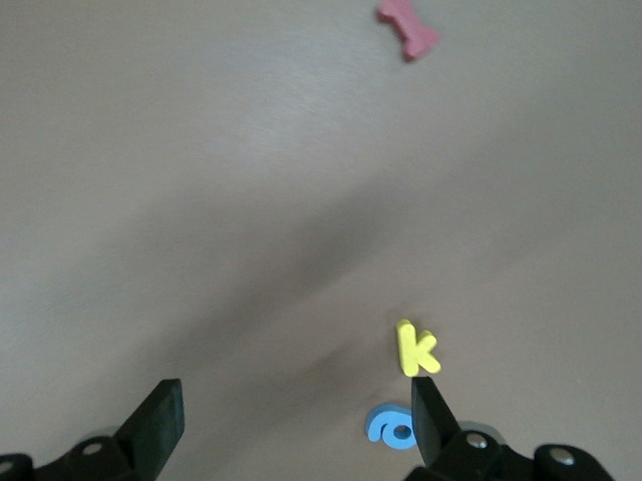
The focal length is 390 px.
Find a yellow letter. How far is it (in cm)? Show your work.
Location: (416, 349)
Edges: (398, 349), (437, 343)
Span in pixels = sqrt((437 - 398)**2 + (349 - 343)**2) = 39 px
Real span ~ 2.3 cm
Distance = focal length * real span / span in pixels = 390 * 2.3 / 39 = 23.0 cm
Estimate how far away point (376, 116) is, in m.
0.204
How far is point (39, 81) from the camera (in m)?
0.187
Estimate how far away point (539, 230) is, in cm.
22.5
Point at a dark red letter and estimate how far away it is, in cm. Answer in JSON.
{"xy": [408, 29], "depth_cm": 18.9}
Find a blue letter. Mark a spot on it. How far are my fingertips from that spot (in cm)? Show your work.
Where the fingertips would meet: at (297, 383), depth ~ 16.4 cm
Blue letter: at (392, 427), depth ~ 23.3 cm
Ahead = object depth - fingertip depth = 23.3 - 16.4 = 6.9 cm
Right of the fingertips ~ 5.3 cm
Down from the fingertips ~ 5.2 cm
Distance = sqrt(ahead**2 + right**2 + down**2) = sqrt(6.9**2 + 5.3**2 + 5.2**2) = 10.1 cm
